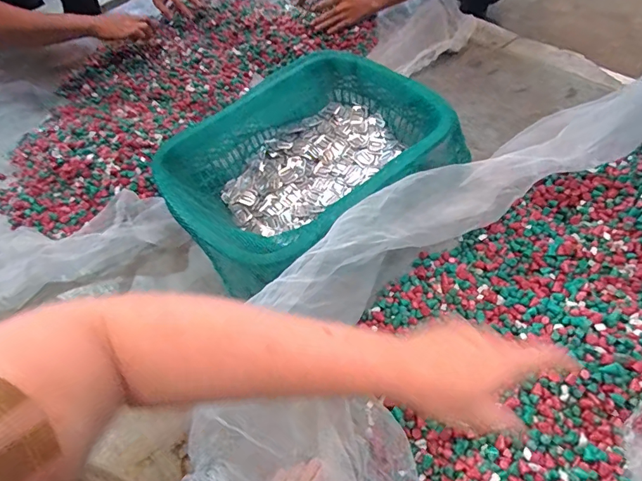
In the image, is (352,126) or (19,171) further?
(19,171)

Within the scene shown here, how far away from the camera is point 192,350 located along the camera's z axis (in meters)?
0.273

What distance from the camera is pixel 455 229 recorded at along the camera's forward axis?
2.137 feet

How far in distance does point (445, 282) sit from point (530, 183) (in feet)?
0.767

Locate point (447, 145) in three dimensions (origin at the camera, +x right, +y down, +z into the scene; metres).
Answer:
(0.209, -0.157, 0.702)

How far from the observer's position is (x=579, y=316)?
597 millimetres

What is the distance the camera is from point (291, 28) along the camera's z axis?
114.3 cm

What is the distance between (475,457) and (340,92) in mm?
694

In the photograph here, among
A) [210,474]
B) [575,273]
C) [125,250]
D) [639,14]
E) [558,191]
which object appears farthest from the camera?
[639,14]

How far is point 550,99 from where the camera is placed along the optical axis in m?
0.935

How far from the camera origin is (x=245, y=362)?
286mm

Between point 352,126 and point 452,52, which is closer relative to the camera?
point 352,126

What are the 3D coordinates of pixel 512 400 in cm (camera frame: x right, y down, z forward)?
(25.0, 20.9, 54.8)

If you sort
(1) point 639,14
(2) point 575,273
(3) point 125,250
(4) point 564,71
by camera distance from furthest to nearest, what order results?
(1) point 639,14, (4) point 564,71, (3) point 125,250, (2) point 575,273

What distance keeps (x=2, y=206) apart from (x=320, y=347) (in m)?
0.924

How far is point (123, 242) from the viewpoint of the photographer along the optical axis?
807 mm

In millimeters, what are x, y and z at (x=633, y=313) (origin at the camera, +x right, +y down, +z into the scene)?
(449, 105, 594)

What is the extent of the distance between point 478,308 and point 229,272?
0.368m

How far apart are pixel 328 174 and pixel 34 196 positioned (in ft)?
2.013

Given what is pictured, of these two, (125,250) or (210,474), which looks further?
(125,250)

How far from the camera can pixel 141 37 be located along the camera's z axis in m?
1.198

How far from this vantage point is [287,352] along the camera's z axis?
0.962 ft

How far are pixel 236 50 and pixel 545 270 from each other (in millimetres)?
965
